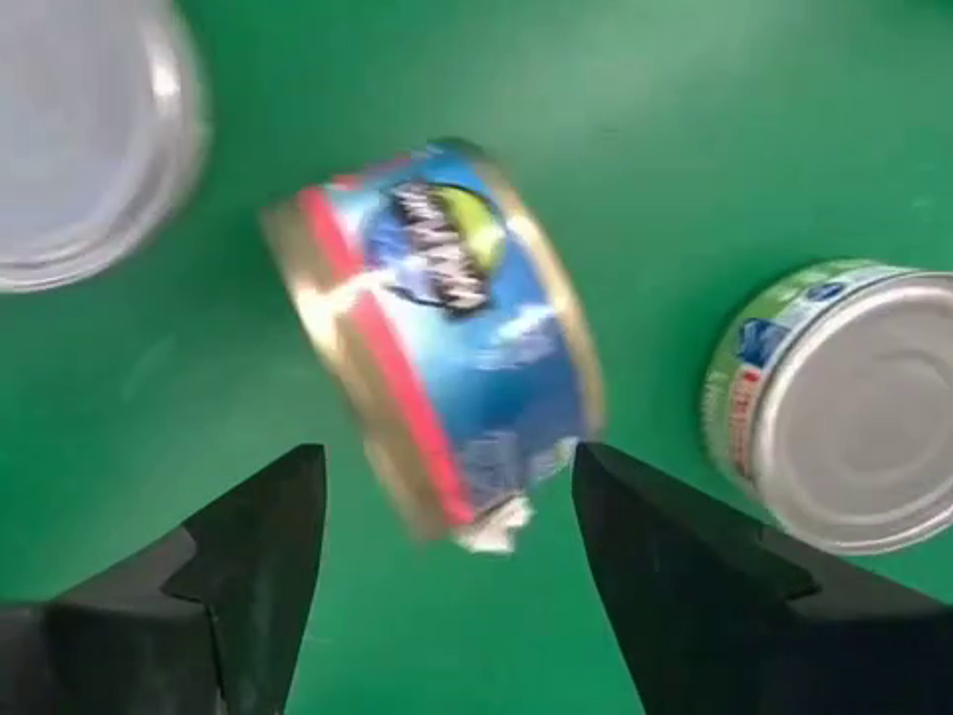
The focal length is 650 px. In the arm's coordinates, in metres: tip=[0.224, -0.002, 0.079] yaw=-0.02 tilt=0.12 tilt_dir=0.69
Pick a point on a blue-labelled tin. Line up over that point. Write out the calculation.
Blue-labelled tin: pixel (435, 340)
Going straight down, the gripper lands at: (459, 474)
Offset right in the picture ≈ -0.004 m
Offset up in the picture ≈ 0.024 m
Picture right, in the arm's axes = (cos(yaw), sin(yaw)) = (cos(-0.02), sin(-0.02)) = (1.000, -0.020)
Picture up, in the arm's axes = (-sin(yaw), cos(yaw)) = (0.020, 1.000)
Move = offset right · picture right + offset up · picture up = -0.004 · (1.000, -0.020) + 0.024 · (0.020, 1.000) = (-0.004, 0.024) m
Target = tip + move = (0.224, -0.002) + (-0.004, 0.024) = (0.220, 0.022) m
Length of the move = √((-0.004)² + 0.024²) = 0.024 m
Lined up before the move (within 0.02 m)? 0.024 ≥ 0.02, so no
